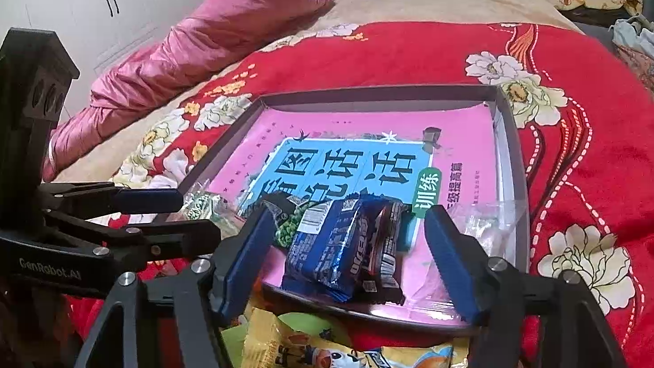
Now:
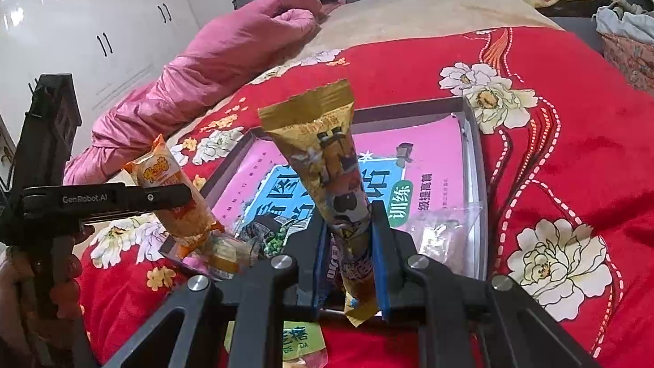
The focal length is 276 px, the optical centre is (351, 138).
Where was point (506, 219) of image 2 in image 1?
[541, 220]
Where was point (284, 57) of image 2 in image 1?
[296, 28]
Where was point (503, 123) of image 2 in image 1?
[534, 119]
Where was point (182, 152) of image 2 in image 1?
[183, 116]
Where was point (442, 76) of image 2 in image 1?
[469, 63]
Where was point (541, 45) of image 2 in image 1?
[567, 46]
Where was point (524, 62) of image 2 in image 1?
[551, 60]
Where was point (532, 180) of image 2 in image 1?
[565, 182]
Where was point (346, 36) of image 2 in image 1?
[363, 12]
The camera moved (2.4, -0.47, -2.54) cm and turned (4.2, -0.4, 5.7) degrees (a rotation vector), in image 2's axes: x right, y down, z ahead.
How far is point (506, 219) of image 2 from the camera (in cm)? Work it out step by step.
In image 1: (541, 220)
Lens distortion: too large to triangulate
Depth by eye ≈ 17.0 cm
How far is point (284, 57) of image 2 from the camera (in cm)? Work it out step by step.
In image 1: (296, 28)
Lens distortion: too large to triangulate
Depth by eye ≈ 92.9 cm
